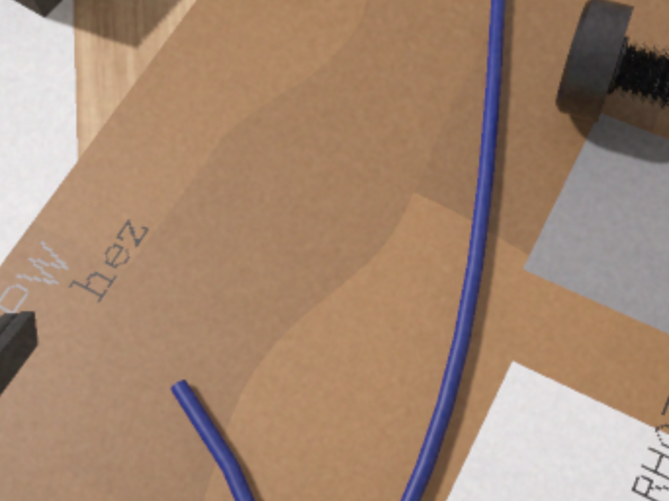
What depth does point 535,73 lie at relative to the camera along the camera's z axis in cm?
25.4

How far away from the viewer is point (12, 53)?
27.4 centimetres

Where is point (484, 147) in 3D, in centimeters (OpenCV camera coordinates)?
(3.9, -2.7, 24.1)

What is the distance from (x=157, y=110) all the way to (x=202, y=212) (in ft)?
0.116

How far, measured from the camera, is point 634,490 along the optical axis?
0.679ft

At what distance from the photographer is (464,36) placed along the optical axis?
26.1cm

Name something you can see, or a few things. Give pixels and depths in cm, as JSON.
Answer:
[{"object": "bolt", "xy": [648, 73], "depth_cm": 22.8}]

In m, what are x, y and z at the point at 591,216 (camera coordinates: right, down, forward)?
(0.065, -0.009, 0.235)

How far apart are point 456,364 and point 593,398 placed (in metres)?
0.033

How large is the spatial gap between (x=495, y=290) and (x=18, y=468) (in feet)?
0.394

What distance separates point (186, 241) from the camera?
242mm

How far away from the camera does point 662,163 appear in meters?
0.239

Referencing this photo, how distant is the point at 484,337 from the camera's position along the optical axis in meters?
0.224

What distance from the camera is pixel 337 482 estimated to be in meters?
0.214
